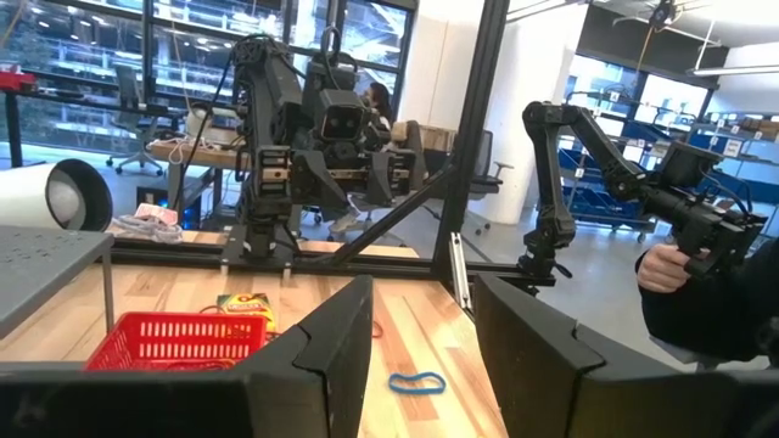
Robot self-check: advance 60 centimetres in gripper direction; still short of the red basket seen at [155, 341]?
no

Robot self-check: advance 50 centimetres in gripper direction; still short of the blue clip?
no

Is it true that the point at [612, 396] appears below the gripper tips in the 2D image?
yes

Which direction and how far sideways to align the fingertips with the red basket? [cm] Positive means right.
-27.9

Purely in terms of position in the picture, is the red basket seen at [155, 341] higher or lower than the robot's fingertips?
lower

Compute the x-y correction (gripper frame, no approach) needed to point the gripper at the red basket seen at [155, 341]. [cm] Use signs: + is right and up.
(-27.9, -22.1)

